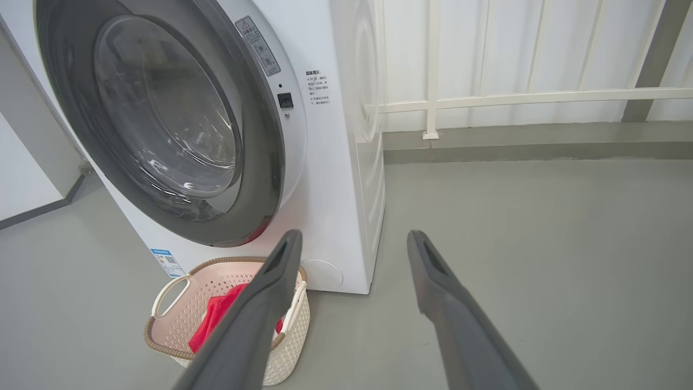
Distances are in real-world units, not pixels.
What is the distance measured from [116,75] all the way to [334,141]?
1.397 ft

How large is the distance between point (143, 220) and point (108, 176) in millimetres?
145

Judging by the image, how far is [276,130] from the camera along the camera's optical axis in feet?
1.208

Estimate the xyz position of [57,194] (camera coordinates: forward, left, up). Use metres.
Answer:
(1.470, 1.656, 0.125)

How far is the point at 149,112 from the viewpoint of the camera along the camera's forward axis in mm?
528

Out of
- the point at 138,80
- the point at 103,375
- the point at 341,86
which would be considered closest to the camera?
the point at 341,86

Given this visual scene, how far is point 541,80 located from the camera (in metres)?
1.147

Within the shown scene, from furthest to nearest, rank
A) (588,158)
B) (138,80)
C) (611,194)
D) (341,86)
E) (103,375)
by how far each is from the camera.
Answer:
(588,158) > (611,194) > (103,375) > (138,80) > (341,86)

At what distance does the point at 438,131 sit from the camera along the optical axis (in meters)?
1.397

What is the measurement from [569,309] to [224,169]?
805 mm

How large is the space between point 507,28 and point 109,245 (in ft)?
6.155

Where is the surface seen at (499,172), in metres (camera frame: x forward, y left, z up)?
(1.109, -0.653, 0.185)

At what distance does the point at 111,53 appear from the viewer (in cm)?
43.8

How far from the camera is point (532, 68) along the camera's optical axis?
109.2cm

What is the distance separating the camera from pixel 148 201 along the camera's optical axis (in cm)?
56.9

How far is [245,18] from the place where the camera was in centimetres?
37.8

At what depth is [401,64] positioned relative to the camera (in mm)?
1250

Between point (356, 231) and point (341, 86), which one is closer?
point (341, 86)

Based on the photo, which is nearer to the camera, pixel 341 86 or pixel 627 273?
pixel 341 86

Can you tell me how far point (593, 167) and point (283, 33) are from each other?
4.224 feet

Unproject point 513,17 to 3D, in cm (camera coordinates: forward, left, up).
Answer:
(105.8, -69.7, 82.2)

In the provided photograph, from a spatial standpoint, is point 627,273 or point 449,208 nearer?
point 627,273

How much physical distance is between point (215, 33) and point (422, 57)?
1.163 metres
